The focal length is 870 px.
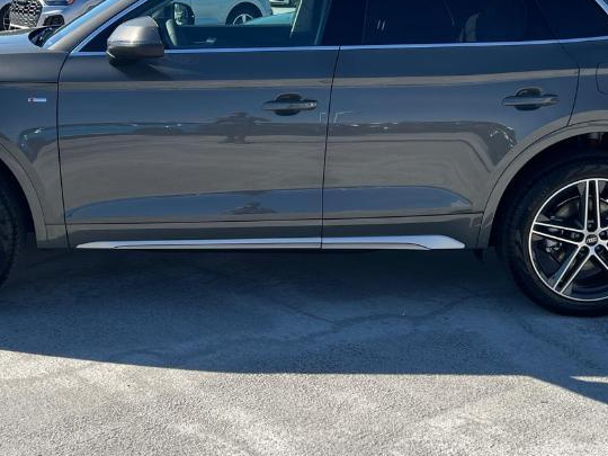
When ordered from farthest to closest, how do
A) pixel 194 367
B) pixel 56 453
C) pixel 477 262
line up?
1. pixel 477 262
2. pixel 194 367
3. pixel 56 453

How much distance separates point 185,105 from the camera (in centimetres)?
392

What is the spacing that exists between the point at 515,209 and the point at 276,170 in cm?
121

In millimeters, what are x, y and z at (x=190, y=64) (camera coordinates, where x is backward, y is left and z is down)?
(-3917, 519, -750)

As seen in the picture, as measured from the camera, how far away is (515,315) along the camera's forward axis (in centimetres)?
446

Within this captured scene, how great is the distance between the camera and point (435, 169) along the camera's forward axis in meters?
4.11

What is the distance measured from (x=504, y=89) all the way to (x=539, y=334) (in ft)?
3.91

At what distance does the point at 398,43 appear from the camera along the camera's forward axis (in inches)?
160

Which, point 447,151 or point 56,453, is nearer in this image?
point 56,453

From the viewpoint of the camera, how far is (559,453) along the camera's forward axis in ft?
10.7

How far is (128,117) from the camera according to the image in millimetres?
3914

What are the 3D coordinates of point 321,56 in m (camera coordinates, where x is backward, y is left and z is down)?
(-3.99, -0.08, -0.80)

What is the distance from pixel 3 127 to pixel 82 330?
102cm

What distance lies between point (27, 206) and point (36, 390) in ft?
3.35

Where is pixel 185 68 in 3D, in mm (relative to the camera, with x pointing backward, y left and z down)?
(-3911, 545, -733)

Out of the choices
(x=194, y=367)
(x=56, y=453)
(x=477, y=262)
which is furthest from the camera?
(x=477, y=262)

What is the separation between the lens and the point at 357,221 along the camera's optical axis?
164 inches

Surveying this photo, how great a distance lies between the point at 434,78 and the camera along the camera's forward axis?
13.2 ft

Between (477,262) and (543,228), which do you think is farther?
(477,262)

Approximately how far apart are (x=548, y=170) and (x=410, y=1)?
1064mm

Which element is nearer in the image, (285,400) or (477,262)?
(285,400)

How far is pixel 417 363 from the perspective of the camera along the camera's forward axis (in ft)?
12.8

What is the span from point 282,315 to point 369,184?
31.6 inches
